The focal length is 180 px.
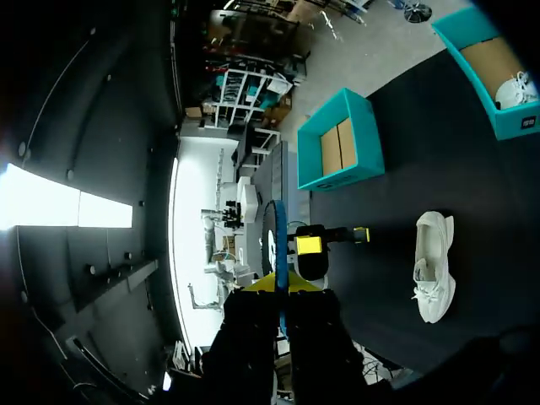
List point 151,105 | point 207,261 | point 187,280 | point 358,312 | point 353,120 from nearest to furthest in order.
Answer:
point 353,120, point 358,312, point 207,261, point 151,105, point 187,280

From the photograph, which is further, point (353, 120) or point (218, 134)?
point (218, 134)

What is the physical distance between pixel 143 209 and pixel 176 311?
2996mm

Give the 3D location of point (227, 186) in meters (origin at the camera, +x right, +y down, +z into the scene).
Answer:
(-1.355, -0.505, 4.122)

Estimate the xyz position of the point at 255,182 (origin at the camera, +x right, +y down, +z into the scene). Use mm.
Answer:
(-354, -315, 2193)

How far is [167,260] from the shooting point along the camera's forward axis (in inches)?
153.81

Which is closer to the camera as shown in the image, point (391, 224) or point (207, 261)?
point (391, 224)

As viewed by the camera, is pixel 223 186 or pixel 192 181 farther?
pixel 192 181

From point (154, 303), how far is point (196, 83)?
5605mm

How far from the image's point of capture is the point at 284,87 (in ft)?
9.69

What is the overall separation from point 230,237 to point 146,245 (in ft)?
8.11

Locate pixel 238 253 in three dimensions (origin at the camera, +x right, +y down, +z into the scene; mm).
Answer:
(-1141, 1157, 4287)

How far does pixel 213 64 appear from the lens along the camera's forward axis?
2188 millimetres

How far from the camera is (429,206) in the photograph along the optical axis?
1.162ft

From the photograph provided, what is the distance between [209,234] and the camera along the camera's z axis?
61.01 inches

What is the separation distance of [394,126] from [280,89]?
337.7cm

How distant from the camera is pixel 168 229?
393.0 centimetres

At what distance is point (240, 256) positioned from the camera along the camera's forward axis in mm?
4148

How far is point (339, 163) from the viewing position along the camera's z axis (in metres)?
0.72

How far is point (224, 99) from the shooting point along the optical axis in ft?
10.58

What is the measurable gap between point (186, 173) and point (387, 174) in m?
4.90

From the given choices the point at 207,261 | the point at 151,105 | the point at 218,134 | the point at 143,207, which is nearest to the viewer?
the point at 207,261

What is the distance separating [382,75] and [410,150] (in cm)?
149.7
